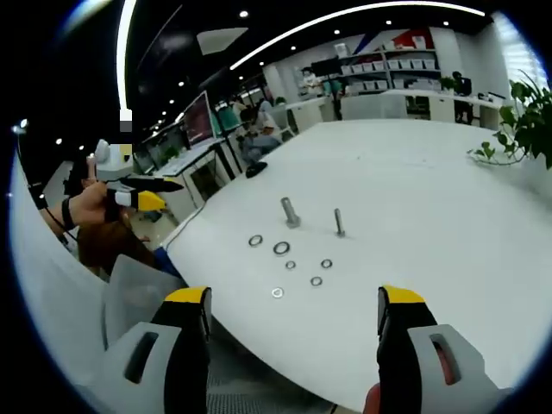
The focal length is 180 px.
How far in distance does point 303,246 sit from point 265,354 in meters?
0.208

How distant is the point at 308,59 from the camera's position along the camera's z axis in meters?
3.424

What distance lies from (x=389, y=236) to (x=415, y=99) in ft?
12.274

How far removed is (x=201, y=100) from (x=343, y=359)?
3.144 ft

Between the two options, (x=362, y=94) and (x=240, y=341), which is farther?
(x=362, y=94)

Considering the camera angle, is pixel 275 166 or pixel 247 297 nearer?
pixel 247 297

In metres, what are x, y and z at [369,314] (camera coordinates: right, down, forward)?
(0.117, 0.141, 0.197)

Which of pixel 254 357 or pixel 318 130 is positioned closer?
pixel 254 357

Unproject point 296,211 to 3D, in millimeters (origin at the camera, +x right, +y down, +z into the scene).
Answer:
(33, 4, 439)

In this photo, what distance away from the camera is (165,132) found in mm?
3630

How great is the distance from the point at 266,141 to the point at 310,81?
7.957ft

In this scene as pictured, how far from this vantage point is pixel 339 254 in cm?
29.9

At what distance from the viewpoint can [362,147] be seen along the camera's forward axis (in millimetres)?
622

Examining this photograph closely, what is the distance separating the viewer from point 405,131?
2.086 feet

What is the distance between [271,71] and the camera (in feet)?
12.829

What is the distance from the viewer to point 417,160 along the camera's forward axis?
0.433 m

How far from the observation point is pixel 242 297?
0.290m

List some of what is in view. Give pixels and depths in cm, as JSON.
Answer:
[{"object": "large bolt", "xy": [289, 213], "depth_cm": 38.2}, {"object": "small bolt", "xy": [338, 222], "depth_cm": 31.6}]
